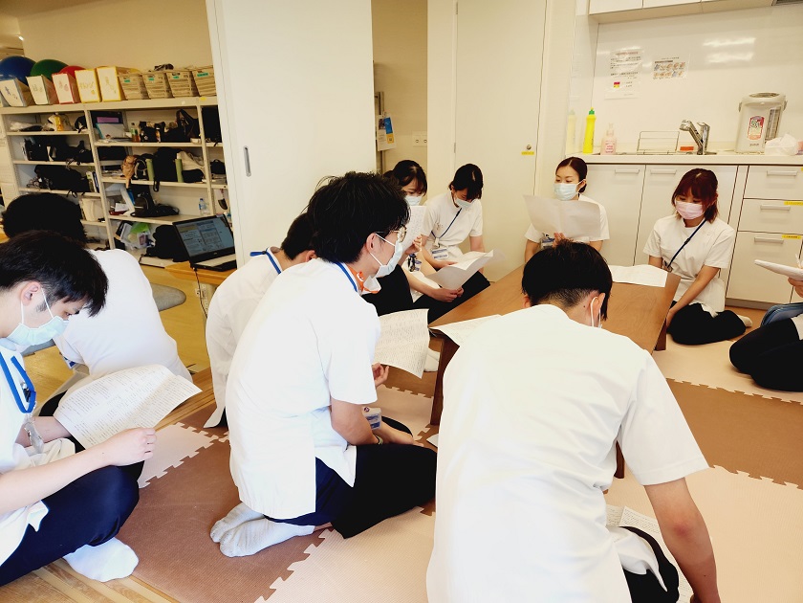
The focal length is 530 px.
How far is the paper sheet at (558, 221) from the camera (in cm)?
266.7
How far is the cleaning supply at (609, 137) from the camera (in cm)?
316.0
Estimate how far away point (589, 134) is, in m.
3.314
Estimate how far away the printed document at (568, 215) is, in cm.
266.7
